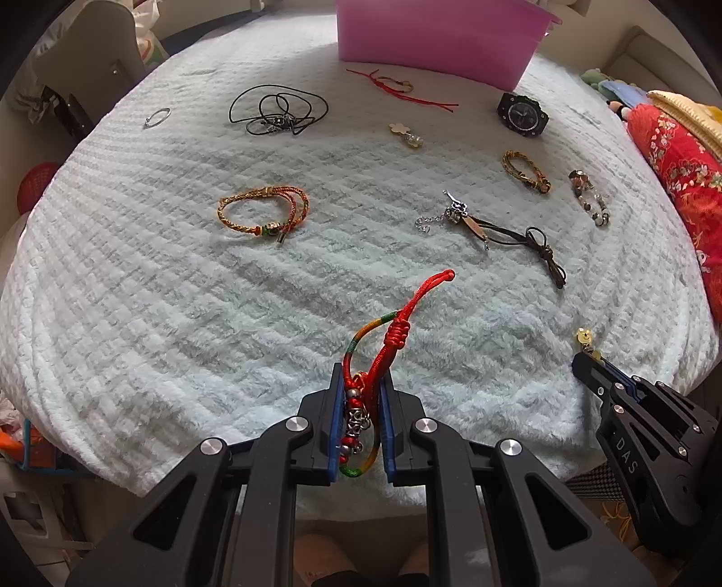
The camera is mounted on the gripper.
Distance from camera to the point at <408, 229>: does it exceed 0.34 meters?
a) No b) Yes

a

